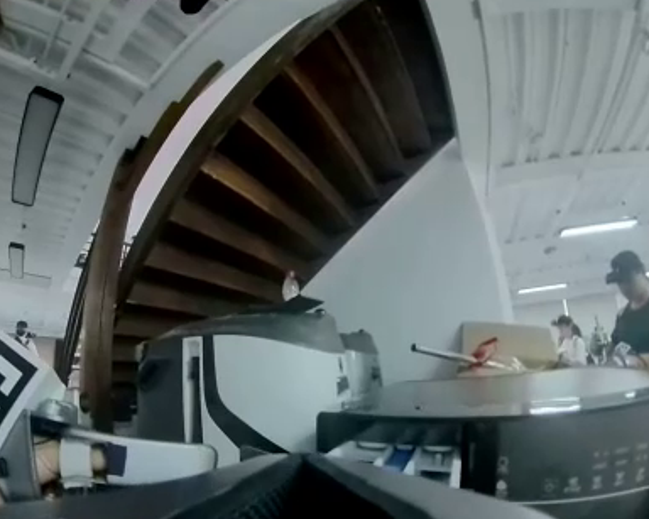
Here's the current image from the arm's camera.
Between the point @ x=404, y=453 and the spot at x=240, y=234, what's closest to the camera? The point @ x=404, y=453 is the nearer one.
From where this photo was taken, how far away is the spot at x=435, y=257? It's roughly 1.71 m from the lens.
In this photo, does the spot at x=450, y=166 lie less than 0.9 m from the point the shot was taken from? True or false? false
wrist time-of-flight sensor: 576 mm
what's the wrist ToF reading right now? The wrist time-of-flight sensor reads 576 mm.
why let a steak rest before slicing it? Resting helps the meat hold onto its juices when you cut it.
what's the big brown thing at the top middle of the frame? A curved wooden staircase.
Checking: how far is the spot at x=242, y=183 from my camera right now? Somewhere near 1.30 m.
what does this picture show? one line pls An indoor space with machine-like equipment up close, a wooden staircase above it and some people in the background.
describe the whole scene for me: A low, wide-angle view inside a bright room with a white ceiling and a curved wooden staircase overhead. Grey, white and black machine-like equipment fills the foreground. A few people are in the background, including one in a dark cap on the right.
